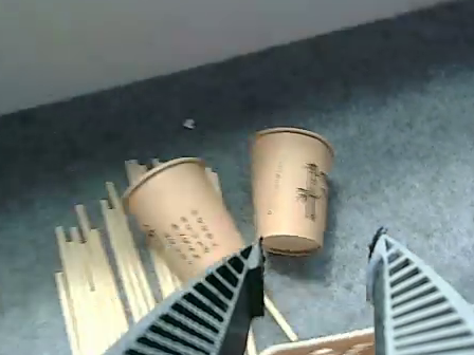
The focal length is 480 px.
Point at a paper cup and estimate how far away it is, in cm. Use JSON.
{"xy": [291, 156], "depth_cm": 39.2}
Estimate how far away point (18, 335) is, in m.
0.36
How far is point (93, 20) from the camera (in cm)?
43.4
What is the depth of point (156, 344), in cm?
9.5
